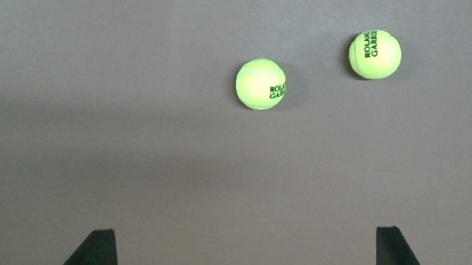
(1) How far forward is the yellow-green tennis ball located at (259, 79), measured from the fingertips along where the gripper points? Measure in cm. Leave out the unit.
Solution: 40.6
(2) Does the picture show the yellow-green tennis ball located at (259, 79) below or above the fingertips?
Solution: above
